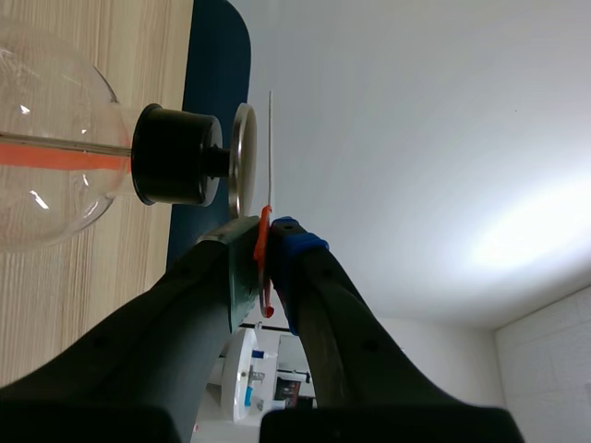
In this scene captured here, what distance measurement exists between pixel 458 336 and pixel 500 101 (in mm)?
2005

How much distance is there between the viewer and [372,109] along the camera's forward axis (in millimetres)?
1081

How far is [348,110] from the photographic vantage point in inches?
43.00

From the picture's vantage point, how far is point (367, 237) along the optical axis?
1.694 m

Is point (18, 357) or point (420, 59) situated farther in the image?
point (420, 59)

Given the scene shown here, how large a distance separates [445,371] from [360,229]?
4.757 feet

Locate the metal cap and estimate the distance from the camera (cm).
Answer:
[242,159], 12.8 cm

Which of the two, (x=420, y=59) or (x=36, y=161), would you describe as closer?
(x=36, y=161)

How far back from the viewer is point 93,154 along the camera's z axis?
12.5cm

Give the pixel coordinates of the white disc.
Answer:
(271, 147)

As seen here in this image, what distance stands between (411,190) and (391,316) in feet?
4.633

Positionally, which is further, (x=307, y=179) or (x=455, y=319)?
(x=455, y=319)

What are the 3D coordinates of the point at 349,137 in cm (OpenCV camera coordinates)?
(15.9, -27.0, 118.3)

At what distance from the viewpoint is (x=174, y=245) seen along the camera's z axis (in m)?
0.540

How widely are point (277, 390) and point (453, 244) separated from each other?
1.591m

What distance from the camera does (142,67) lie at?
0.368 metres

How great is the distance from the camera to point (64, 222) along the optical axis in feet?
0.449

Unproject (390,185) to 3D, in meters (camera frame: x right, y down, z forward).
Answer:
(0.338, -0.127, 1.369)

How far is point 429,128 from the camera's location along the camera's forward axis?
1121 millimetres
